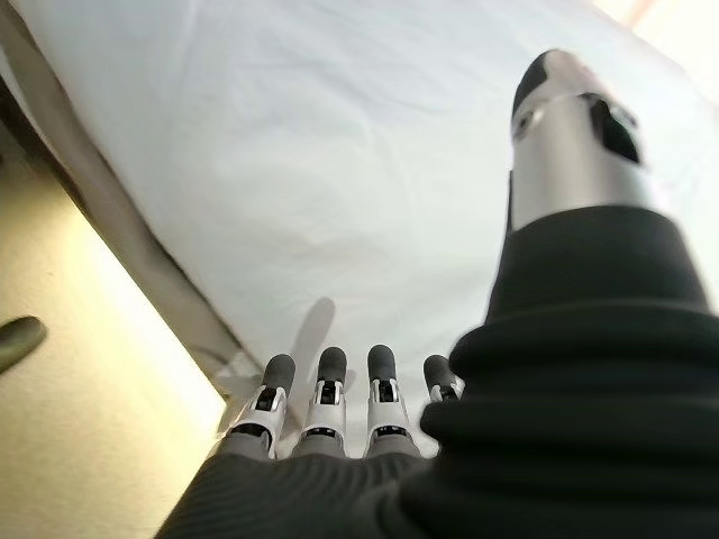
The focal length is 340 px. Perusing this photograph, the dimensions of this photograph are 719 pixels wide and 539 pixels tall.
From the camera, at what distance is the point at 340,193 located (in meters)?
0.276

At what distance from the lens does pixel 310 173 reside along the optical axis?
0.275 metres

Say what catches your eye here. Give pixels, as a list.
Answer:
- duvet [337, 145]
